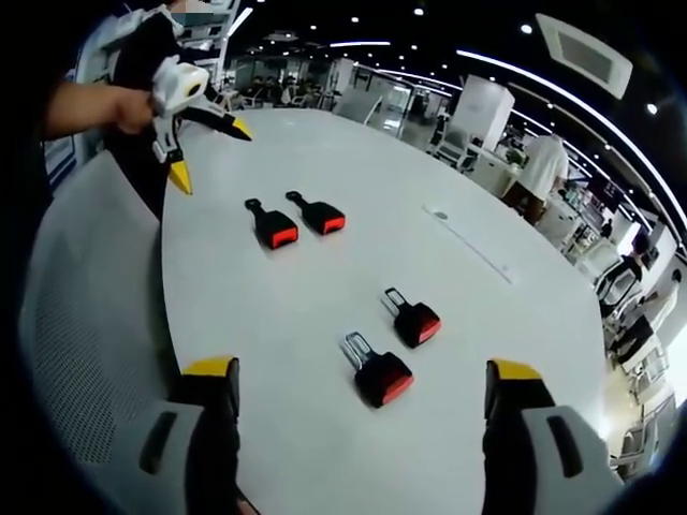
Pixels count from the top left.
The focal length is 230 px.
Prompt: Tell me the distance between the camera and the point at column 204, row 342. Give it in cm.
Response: 20.3 cm

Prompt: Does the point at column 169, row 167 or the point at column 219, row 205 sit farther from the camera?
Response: the point at column 219, row 205

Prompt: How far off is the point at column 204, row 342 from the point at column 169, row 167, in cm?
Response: 22.4 cm

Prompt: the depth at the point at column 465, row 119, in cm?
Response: 386.6 cm

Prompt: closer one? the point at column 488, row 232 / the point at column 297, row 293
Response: the point at column 297, row 293

